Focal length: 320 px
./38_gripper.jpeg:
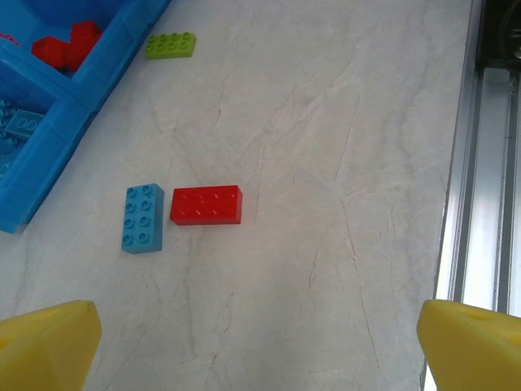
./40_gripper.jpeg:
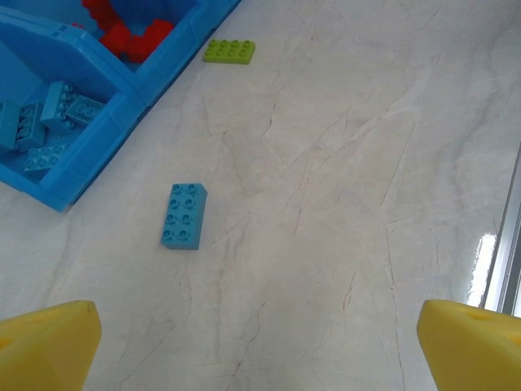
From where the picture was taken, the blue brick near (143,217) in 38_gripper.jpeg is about 299 millimetres away.
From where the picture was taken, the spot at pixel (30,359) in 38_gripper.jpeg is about 66 millimetres away.
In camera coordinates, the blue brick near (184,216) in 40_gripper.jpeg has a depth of 305 millimetres.
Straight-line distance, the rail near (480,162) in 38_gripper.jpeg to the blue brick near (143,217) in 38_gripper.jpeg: 308 millimetres.
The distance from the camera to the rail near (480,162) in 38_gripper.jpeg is 280 millimetres.
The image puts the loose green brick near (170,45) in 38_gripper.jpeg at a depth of 403 millimetres.
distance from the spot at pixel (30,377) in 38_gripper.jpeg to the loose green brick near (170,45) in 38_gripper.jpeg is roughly 412 millimetres
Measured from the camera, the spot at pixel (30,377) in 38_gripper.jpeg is 67 millimetres away.
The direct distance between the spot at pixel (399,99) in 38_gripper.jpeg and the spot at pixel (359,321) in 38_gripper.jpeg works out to 217 millimetres.
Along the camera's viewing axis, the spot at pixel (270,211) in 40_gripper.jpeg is 312 millimetres out.
